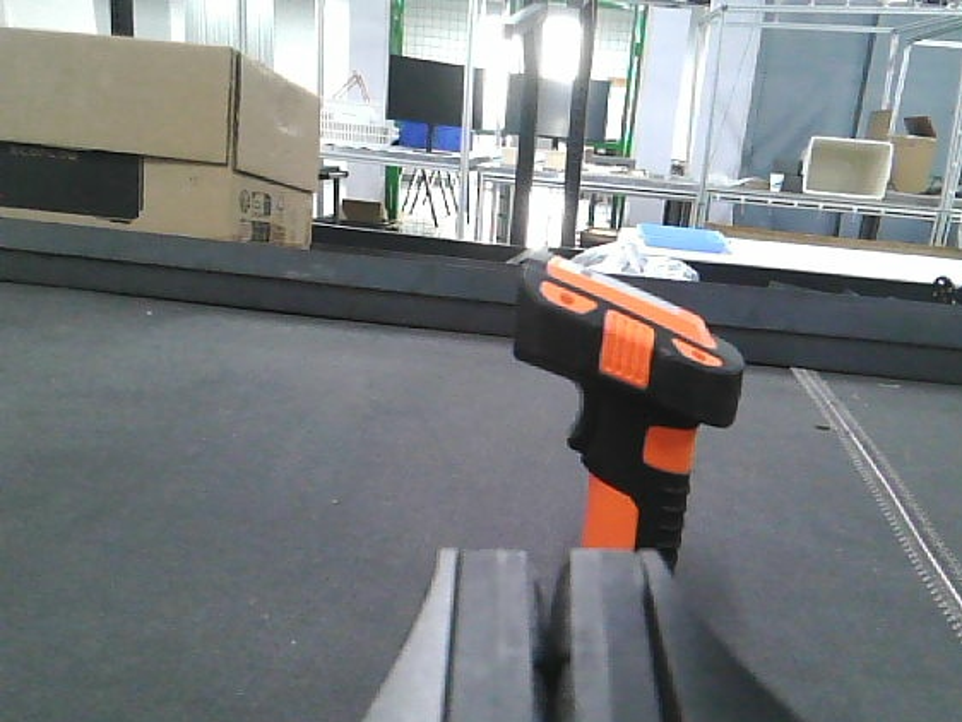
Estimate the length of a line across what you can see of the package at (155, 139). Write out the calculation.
Real size ≈ 21.5 cm
Opposite edges: (147, 229), (164, 43)
Size in pixels = √((164 - 147)² + (229 - 43)²) = 187 px
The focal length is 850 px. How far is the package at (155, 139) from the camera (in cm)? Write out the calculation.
Distance = focal length × real size / size in pixels = 850 × 21.5 / 187 = 97.7 cm
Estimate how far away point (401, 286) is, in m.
0.996
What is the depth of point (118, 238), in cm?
101.4
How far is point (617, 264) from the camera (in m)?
1.747
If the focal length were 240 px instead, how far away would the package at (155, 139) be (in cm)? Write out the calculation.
Distance = focal length × real size / size in pixels = 240 × 21.5 / 187 = 27.6 cm
